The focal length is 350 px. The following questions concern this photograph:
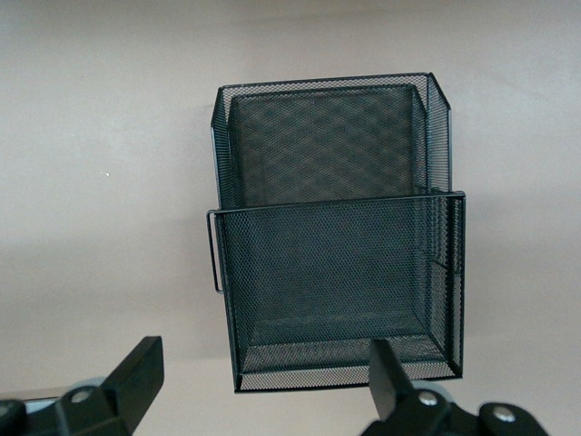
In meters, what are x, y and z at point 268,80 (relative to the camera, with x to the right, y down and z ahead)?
(-0.033, -0.186, 0.468)

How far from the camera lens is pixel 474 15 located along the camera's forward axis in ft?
1.485

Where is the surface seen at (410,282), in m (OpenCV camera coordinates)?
(0.171, 0.090, 0.507)

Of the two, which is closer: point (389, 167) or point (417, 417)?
point (417, 417)

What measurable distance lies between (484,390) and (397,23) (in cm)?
55.2

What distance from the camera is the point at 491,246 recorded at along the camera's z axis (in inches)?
19.77

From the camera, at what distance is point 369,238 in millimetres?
498

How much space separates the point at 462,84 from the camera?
466mm

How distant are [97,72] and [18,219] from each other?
0.787 ft

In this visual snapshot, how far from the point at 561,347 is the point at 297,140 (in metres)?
0.503

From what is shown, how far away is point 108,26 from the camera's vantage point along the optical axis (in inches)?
18.01

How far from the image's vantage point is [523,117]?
0.472 meters

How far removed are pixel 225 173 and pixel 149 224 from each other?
175 mm

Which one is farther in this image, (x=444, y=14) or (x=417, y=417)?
(x=444, y=14)

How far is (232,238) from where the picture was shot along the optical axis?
14.71 inches

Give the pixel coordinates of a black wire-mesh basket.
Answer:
[336,272]

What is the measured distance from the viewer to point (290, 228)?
0.497m

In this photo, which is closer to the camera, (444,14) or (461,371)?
(461,371)
